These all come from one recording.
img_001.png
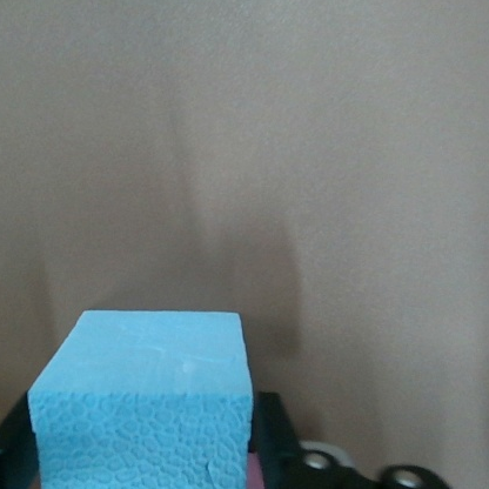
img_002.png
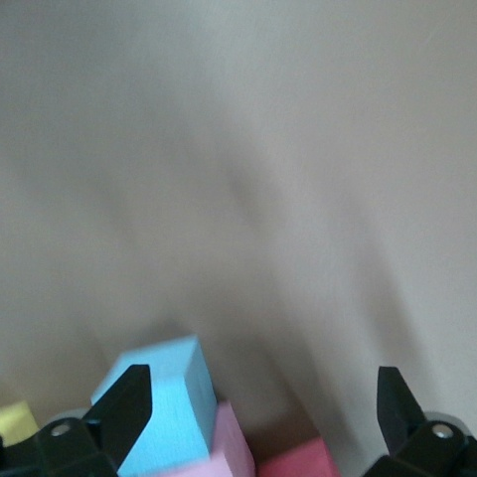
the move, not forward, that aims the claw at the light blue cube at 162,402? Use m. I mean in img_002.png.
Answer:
Slide 0.065 meters to the left and 0.040 meters down.
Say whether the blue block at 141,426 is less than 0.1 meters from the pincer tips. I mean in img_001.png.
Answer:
Yep
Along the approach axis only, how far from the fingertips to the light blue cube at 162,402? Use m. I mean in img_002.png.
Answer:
Around 0.062 meters forward.
